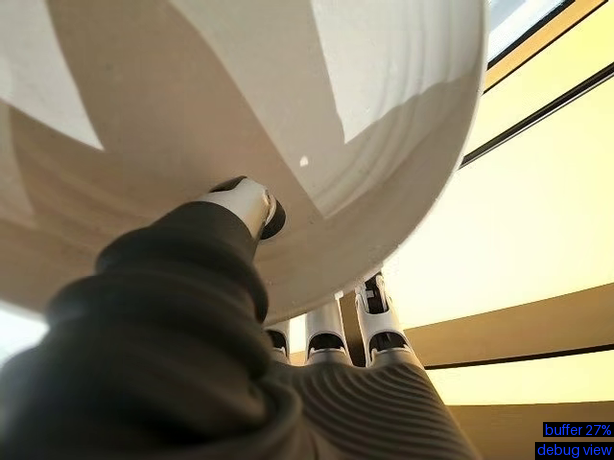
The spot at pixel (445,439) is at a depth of 3 in.
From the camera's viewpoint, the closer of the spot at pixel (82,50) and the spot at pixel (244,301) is the spot at pixel (244,301).
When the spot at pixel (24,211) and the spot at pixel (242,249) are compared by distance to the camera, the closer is the spot at pixel (242,249).
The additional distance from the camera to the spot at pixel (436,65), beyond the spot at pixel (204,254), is 2 in.
